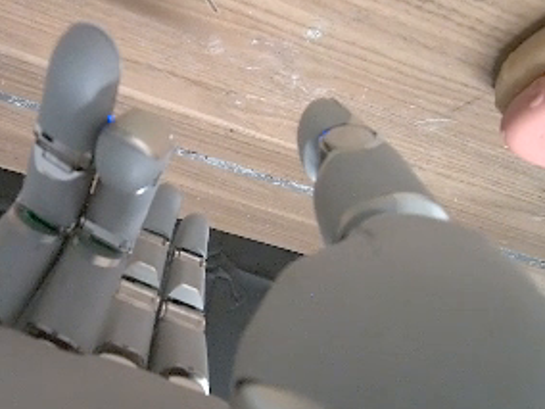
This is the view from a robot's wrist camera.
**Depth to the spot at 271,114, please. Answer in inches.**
12.4

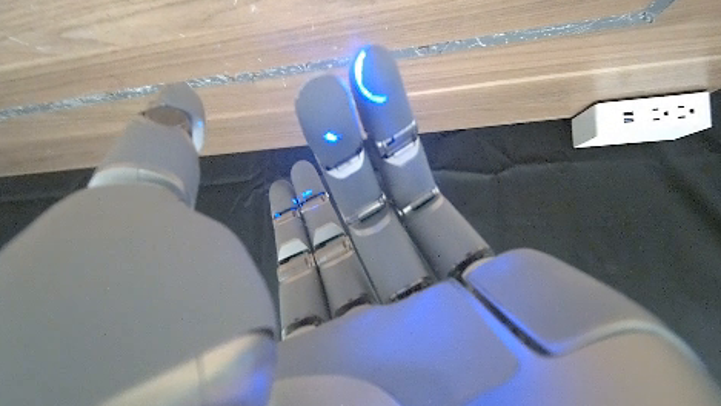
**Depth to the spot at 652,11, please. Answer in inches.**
11.7

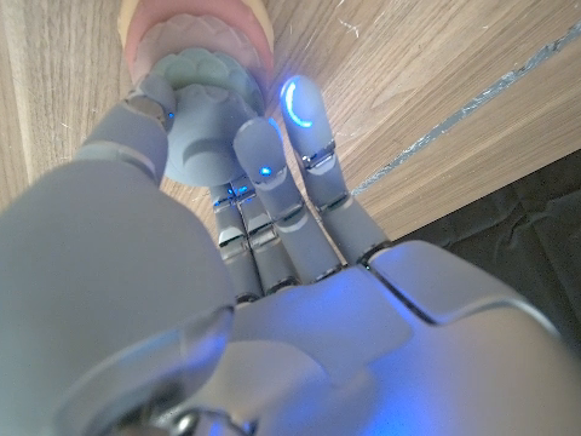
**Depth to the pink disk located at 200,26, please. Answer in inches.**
5.0

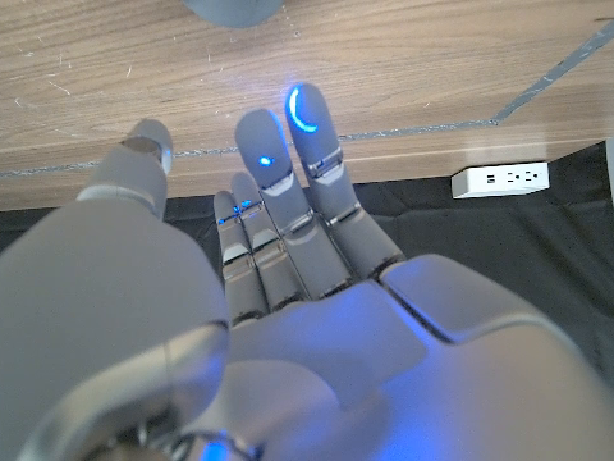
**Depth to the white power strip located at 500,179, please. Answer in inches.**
22.1

